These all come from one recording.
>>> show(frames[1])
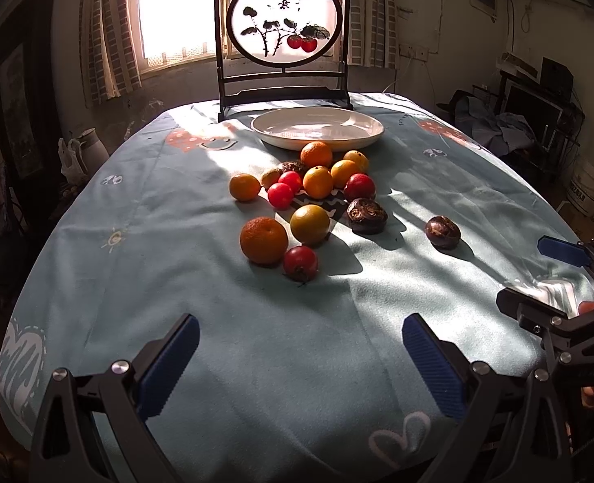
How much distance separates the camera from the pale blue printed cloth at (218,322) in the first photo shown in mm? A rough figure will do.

The pale blue printed cloth at (218,322) in the first photo shown has a depth from the camera of 187 millimetres.

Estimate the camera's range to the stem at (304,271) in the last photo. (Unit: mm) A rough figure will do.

The camera sees the stem at (304,271) in the last photo at a depth of 208 millimetres.

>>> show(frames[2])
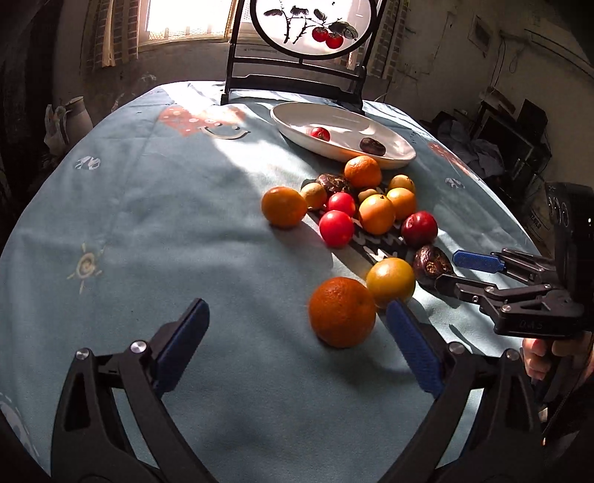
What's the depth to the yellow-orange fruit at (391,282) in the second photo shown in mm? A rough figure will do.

In camera coordinates, the yellow-orange fruit at (391,282) in the second photo shown has a depth of 145 millimetres.

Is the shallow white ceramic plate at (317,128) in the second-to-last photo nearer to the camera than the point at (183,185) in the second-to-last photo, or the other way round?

From the camera's viewpoint, the closer of the point at (183,185) in the second-to-last photo and the shallow white ceramic plate at (317,128) in the second-to-last photo is the point at (183,185) in the second-to-last photo.

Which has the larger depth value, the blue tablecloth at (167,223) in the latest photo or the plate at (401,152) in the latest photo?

Of the blue tablecloth at (167,223) in the latest photo and the plate at (401,152) in the latest photo, the one farther from the camera is the plate.

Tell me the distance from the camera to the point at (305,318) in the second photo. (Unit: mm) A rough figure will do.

Relative to the camera, the point at (305,318) in the second photo sits at a depth of 147 millimetres.

